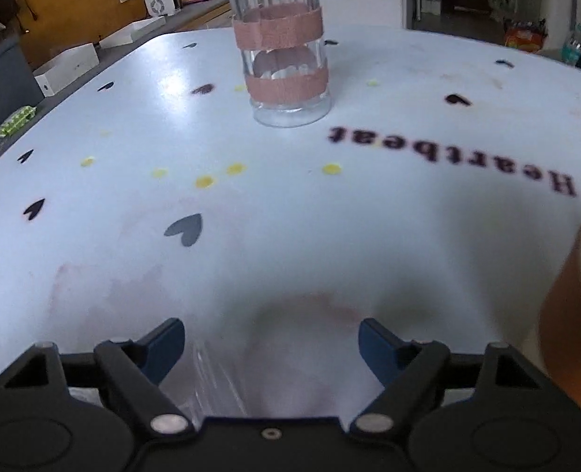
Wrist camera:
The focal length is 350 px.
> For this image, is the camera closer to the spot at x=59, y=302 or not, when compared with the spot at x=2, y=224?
Yes
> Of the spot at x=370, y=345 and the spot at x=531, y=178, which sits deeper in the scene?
The spot at x=531, y=178
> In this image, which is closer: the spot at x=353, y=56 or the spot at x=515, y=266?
The spot at x=515, y=266
